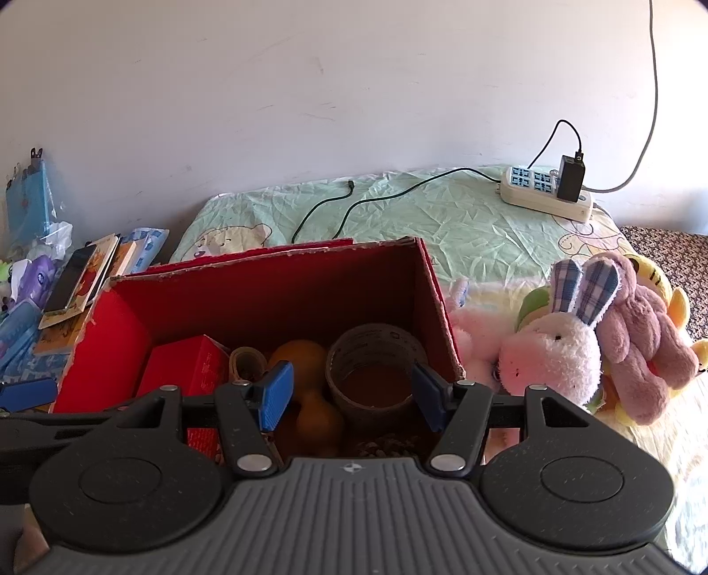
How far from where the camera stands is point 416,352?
247mm

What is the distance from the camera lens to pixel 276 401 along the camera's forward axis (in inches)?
3.98

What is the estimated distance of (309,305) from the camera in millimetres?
265

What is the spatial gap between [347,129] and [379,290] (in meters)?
0.351

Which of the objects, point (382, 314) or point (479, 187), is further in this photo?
point (479, 187)

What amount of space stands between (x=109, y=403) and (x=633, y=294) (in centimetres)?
45.8

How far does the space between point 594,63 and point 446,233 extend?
44.0 centimetres

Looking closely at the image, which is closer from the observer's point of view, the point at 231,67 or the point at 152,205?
the point at 231,67

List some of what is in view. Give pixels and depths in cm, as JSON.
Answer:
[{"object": "red box", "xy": [283, 283], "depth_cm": 24.8}, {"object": "bed", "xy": [443, 217], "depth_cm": 43.2}, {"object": "plush bunny", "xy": [553, 350], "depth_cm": 16.9}]

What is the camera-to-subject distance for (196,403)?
8.1 cm

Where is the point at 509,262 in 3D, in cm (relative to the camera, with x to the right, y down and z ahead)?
(18.1, -3.2, 35.7)

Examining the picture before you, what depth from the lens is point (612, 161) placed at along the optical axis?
0.474 metres

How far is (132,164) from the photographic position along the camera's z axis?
20.07 inches

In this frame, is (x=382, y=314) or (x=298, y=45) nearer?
(x=382, y=314)

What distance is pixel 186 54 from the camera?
1.245 feet

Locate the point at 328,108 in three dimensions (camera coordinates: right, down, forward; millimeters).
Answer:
(-44, -287, 464)

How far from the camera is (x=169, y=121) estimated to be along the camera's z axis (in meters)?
0.461

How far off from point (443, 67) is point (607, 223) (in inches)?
13.28
